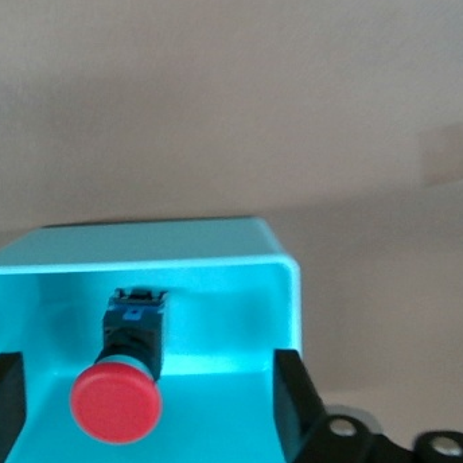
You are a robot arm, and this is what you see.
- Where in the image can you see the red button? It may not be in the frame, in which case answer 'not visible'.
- (113, 403)
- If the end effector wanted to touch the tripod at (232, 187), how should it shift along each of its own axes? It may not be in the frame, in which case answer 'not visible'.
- not visible
